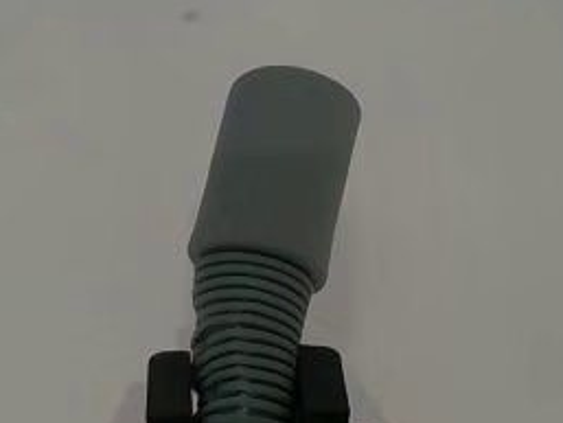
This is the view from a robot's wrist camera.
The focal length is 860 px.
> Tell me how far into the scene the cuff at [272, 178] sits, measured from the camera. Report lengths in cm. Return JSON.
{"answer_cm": 17.1}
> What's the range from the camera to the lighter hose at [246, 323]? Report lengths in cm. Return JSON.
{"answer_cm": 16.1}
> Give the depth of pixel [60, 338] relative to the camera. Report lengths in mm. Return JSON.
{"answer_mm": 247}
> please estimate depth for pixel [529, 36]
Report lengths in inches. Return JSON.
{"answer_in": 13.0}
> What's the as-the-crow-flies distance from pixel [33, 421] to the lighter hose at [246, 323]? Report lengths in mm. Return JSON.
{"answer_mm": 102}
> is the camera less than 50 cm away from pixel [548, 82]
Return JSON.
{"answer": true}
